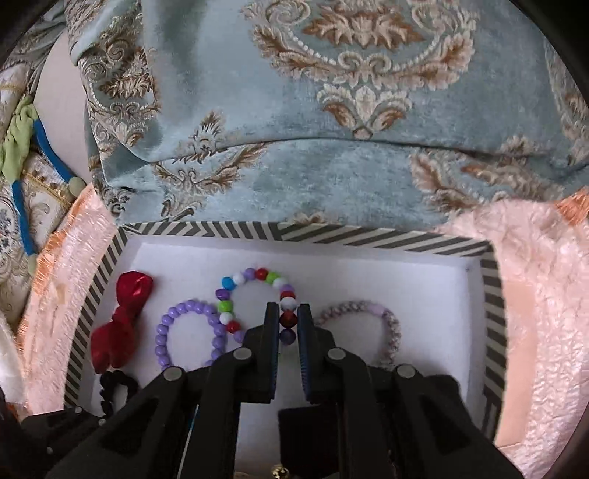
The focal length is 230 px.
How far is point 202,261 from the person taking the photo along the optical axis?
0.185m

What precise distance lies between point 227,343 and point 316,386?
0.311 ft

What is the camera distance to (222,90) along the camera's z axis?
0.609 ft

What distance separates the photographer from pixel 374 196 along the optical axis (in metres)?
0.170

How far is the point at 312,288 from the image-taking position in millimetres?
152

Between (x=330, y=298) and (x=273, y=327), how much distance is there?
60 millimetres

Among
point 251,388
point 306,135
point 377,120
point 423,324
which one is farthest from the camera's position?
point 306,135

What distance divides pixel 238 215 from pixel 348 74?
0.544 ft

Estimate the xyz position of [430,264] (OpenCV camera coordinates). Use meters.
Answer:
(0.101, 0.008, 0.133)

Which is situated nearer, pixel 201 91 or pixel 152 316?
pixel 152 316

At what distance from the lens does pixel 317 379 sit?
0.070 m

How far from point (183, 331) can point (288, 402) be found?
0.318 feet

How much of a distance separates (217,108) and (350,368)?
0.256 metres

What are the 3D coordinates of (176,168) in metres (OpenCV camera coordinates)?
(-0.138, -0.106, 0.250)

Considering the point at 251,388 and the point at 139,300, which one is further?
the point at 139,300

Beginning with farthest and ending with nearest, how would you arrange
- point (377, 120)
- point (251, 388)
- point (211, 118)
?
point (211, 118)
point (377, 120)
point (251, 388)

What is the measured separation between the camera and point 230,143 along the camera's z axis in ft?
0.703

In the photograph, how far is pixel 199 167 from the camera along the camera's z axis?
0.753ft

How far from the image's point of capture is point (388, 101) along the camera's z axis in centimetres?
14.7

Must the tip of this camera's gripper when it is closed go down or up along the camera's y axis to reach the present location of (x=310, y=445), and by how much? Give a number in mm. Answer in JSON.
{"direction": "down", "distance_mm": 61}

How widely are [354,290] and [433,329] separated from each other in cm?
6.1

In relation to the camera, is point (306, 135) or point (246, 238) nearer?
point (246, 238)

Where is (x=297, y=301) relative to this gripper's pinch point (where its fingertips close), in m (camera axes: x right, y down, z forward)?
(0.008, -0.003, 0.020)

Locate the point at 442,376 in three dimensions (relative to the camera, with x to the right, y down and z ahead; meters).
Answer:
(0.089, 0.070, 0.089)

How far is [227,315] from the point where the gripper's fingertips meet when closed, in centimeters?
4.8

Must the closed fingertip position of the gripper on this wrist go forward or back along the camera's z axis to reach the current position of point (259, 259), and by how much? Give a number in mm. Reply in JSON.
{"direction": "forward", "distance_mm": 42}

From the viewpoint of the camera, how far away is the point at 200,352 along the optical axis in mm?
146
